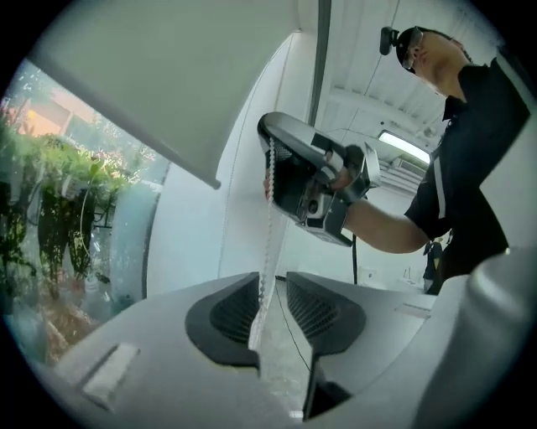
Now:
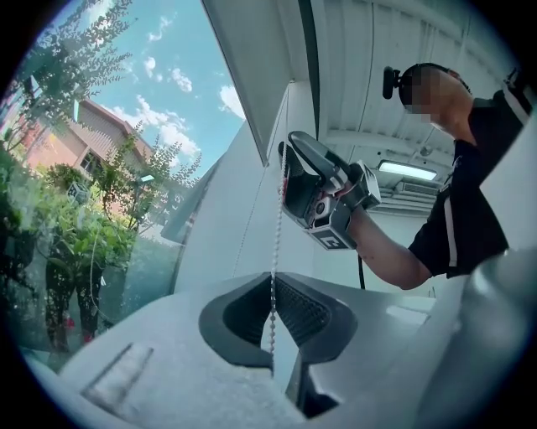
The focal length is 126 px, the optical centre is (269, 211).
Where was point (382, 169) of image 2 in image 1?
[382, 139]
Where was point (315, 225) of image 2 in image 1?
moved
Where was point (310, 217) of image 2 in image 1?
moved
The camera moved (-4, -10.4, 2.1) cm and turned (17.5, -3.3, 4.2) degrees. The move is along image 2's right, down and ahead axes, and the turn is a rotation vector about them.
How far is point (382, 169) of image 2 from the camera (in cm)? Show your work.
Same point in image 1: (382, 139)
Lens distortion: too large to triangulate
Depth ≈ 142.6 cm
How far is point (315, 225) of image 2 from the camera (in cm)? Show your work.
Same point in image 1: it moved, so can't triangulate
Depth ≈ 18.6 cm
